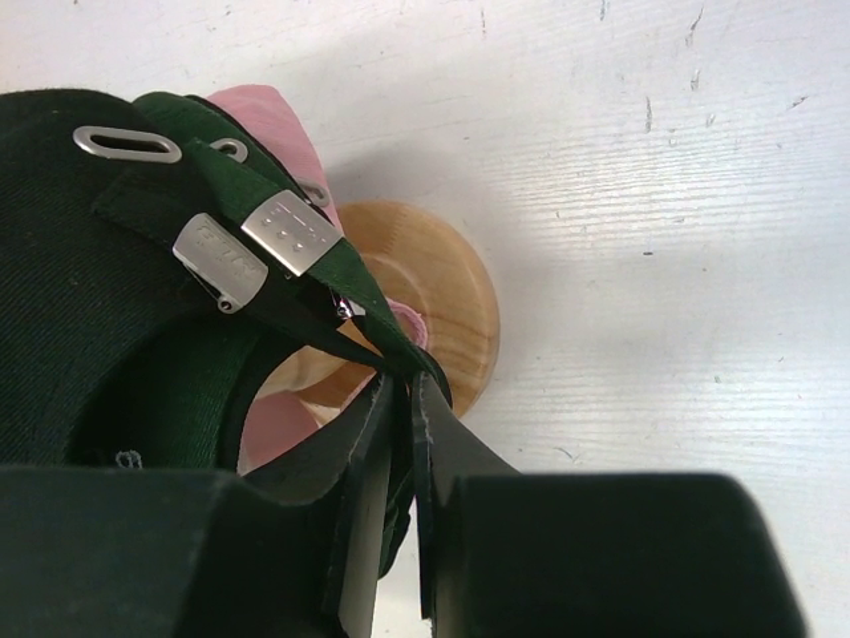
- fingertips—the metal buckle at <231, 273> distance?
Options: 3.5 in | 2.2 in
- 2.2 in
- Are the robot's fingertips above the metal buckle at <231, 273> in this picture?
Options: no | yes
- no
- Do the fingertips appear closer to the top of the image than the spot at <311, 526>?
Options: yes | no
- yes
